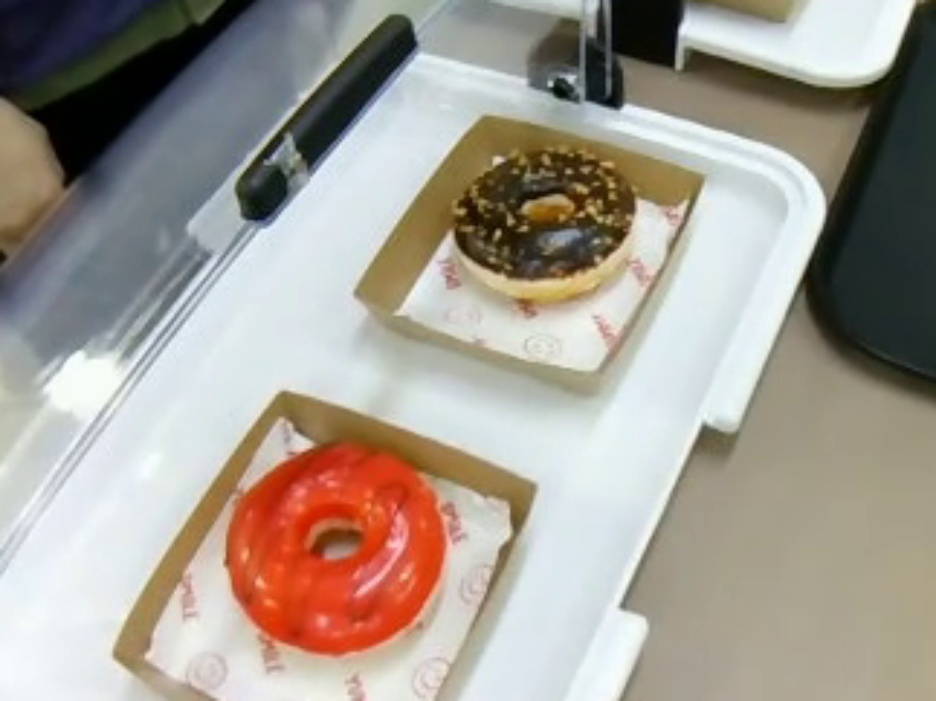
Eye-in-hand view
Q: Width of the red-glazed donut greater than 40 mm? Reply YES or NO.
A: YES
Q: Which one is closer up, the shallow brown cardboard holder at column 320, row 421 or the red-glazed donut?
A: The red-glazed donut
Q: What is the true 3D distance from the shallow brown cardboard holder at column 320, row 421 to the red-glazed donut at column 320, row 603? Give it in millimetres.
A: 96 mm
